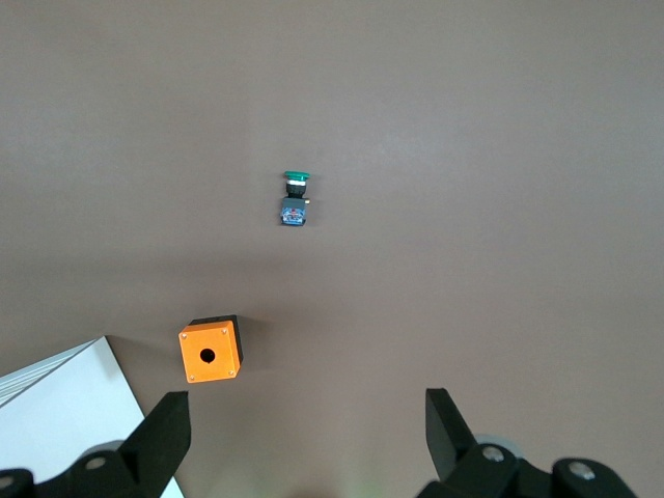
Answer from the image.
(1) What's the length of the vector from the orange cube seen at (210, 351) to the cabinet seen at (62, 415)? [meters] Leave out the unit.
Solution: 0.190
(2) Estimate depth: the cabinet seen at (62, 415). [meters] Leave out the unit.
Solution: 0.486
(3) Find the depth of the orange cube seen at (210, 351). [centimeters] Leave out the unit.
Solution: 59.3
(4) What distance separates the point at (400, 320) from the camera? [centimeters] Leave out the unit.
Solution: 64.4
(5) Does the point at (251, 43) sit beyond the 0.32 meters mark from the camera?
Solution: Yes.
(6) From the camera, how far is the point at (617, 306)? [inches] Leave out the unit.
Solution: 25.6
